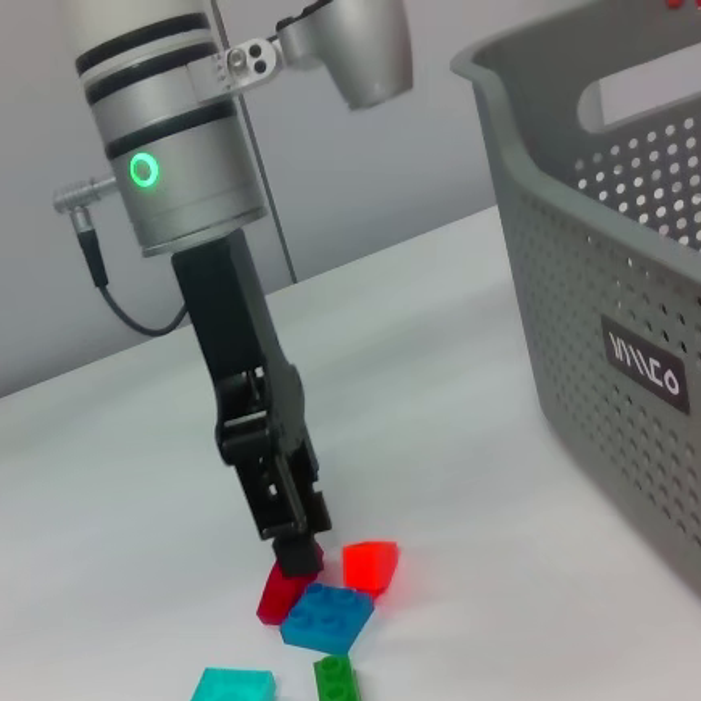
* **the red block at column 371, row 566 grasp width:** 25 mm
